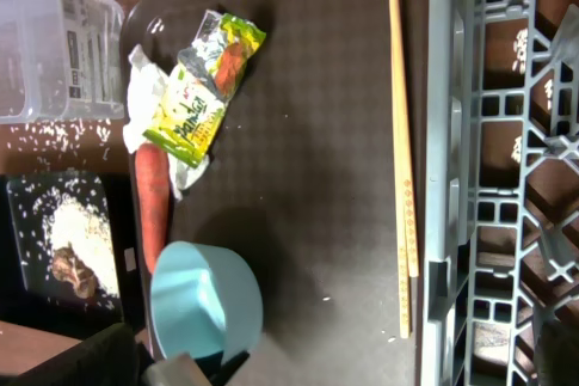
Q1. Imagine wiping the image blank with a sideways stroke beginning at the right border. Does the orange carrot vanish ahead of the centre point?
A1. No

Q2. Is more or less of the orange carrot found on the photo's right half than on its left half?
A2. Less

